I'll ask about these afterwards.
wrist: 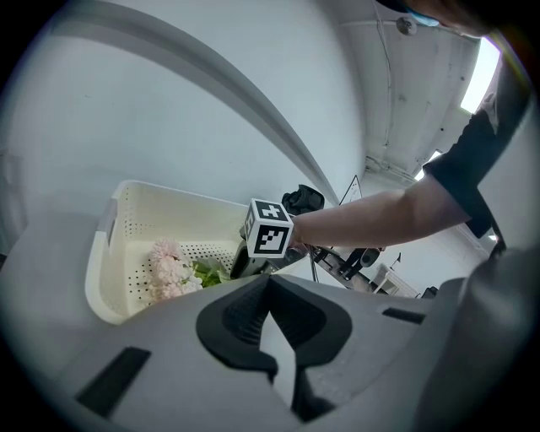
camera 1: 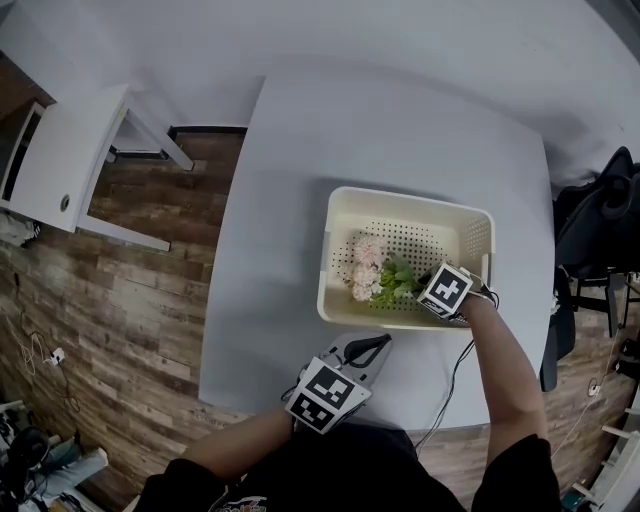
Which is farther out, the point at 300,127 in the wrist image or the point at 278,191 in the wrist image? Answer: point at 278,191 in the wrist image
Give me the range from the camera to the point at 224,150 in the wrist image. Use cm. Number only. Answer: 81.7
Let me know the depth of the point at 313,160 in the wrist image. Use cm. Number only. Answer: 140.3
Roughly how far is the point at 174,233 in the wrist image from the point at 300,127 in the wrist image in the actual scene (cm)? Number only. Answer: 119.2
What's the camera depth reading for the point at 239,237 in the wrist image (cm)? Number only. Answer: 43.5
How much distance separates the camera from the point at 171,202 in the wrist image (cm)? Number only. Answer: 24.4
